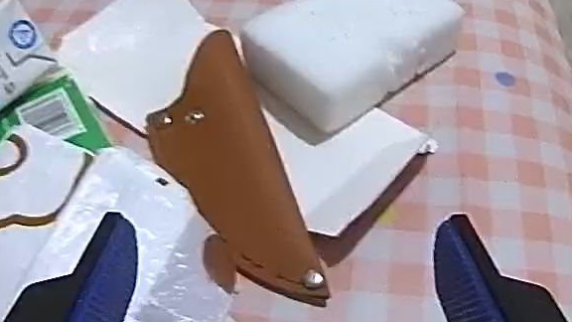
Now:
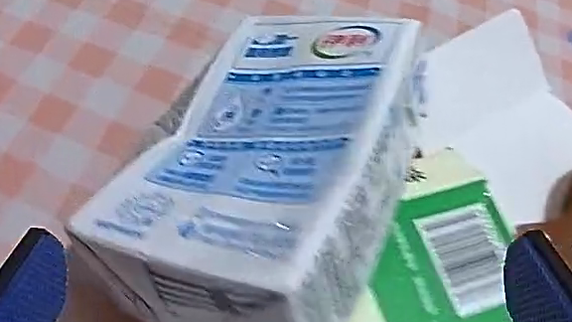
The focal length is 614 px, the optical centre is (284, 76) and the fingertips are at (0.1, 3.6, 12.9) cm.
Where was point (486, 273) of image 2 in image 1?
[62, 122]
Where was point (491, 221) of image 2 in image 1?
[68, 97]
